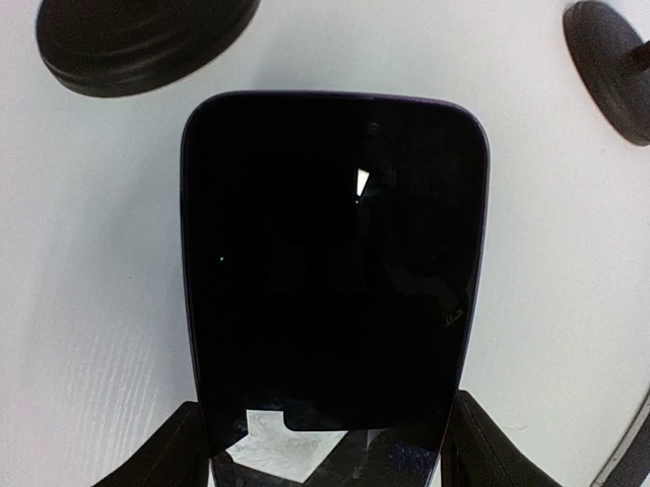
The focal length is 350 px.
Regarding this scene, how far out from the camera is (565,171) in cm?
14.5

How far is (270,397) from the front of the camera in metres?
0.084

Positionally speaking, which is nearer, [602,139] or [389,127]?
[389,127]

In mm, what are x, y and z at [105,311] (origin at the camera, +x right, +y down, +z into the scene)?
(-82, 26, 115)

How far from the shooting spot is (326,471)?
8.9 cm

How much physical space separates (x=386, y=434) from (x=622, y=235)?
18.0cm

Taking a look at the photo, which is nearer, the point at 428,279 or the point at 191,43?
the point at 428,279

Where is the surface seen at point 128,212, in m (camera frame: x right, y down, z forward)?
(-0.072, -0.012, 0.119)

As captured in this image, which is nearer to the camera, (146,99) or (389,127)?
(389,127)

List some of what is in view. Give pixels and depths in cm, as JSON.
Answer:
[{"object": "black phone stand", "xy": [143, 42], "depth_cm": 11.1}]

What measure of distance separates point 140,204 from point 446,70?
0.142m

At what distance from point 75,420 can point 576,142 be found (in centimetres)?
27.7

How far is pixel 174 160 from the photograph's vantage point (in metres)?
0.122

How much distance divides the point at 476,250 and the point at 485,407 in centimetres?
9.6

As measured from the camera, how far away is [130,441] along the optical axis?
0.371 feet

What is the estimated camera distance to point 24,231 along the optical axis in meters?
0.112

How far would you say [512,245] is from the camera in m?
0.138

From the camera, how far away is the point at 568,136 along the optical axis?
147mm
